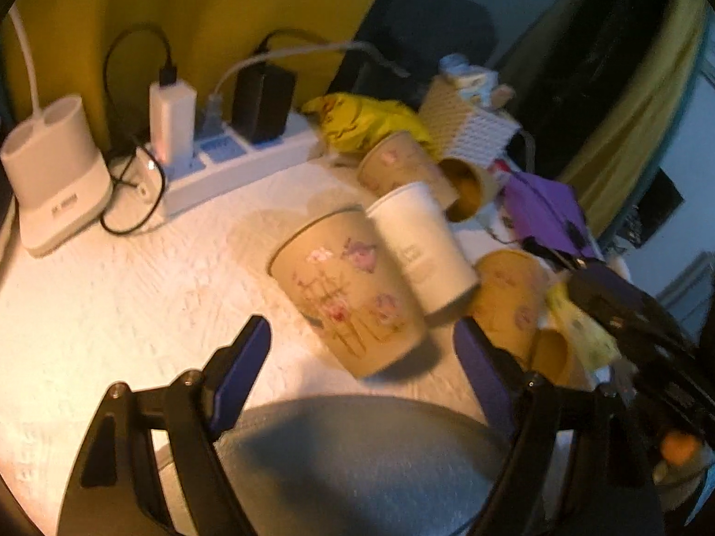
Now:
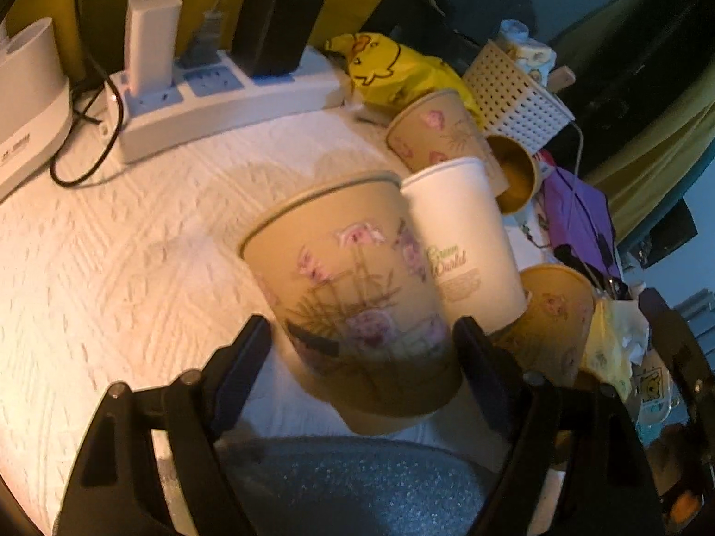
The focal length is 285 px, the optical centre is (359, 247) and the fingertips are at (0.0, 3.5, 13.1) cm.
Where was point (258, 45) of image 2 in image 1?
[253, 119]
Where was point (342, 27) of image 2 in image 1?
[314, 87]
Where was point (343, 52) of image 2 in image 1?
[317, 111]
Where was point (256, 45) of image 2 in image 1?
[251, 118]
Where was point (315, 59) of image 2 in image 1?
[297, 121]
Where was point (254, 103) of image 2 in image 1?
[256, 164]
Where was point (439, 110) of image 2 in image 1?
[393, 150]
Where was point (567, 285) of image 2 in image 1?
[514, 262]
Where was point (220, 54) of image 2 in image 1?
[223, 126]
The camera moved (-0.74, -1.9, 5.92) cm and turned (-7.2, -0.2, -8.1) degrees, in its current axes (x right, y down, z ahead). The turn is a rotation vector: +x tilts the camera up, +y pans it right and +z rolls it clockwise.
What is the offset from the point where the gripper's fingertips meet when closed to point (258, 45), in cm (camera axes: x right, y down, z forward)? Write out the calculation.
Same point in image 1: (253, 119)
Lens distortion: too large to triangulate
Estimated depth ≈ 13.7 cm
Right of the camera ≈ -6.4 cm
Down from the camera ≈ -12.7 cm
Offset = (right, down, depth) − fingertips = (-6.4, -12.7, 13.7) − (0.0, 3.5, 13.1) = (-6.4, -16.2, 0.6) cm
Between the fingers? no
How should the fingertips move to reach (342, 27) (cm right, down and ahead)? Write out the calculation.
Same point in image 1: (314, 87)
Lens distortion: too large to triangulate
Estimated depth ≈ 19.0 cm
Right of the camera ≈ -1.5 cm
Down from the camera ≈ -18.9 cm
Offset = (right, down, depth) − fingertips = (-1.5, -18.9, 19.0) − (0.0, 3.5, 13.1) = (-1.5, -22.4, 5.9) cm
Between the fingers? no
